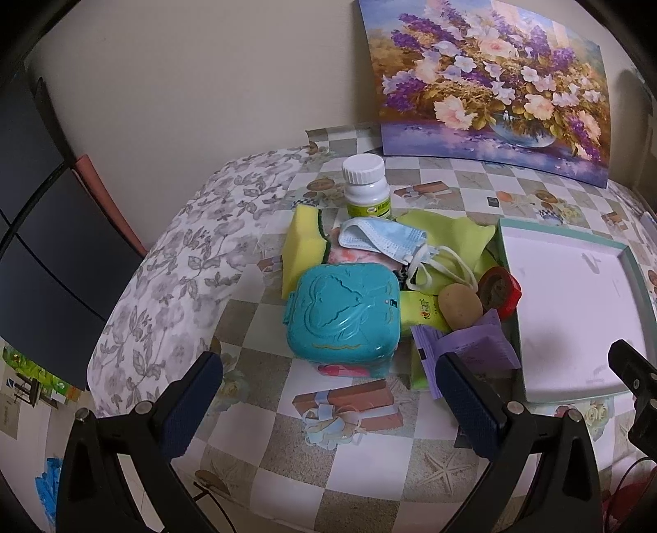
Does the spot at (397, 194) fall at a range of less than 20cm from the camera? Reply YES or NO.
NO.

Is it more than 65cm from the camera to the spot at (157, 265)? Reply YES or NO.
NO.

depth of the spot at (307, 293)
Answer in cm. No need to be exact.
19cm.

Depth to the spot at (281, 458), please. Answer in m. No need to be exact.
0.19m.

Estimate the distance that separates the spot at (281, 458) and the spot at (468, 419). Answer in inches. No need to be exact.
8in.

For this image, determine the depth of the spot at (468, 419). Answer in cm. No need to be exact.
7cm.

